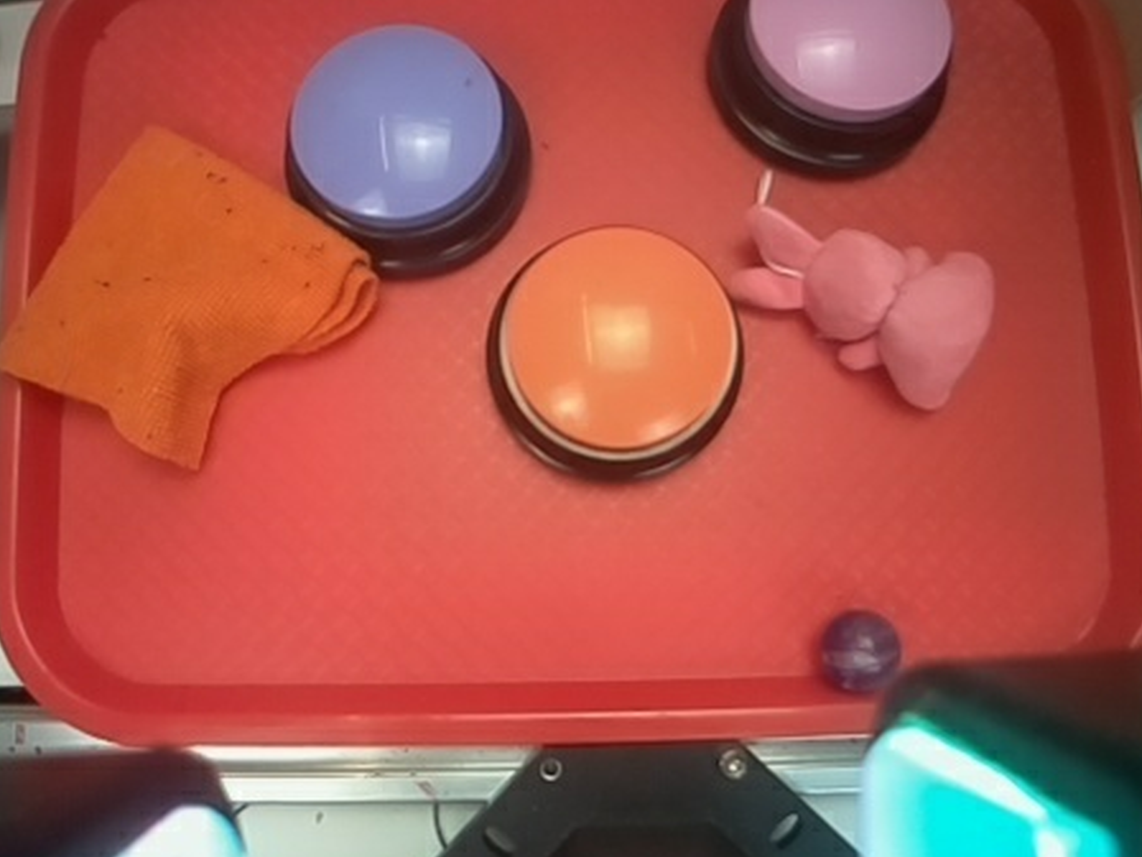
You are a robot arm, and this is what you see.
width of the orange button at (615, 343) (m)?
0.082
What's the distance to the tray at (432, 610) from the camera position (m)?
0.291
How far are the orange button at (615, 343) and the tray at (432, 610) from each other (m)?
0.111
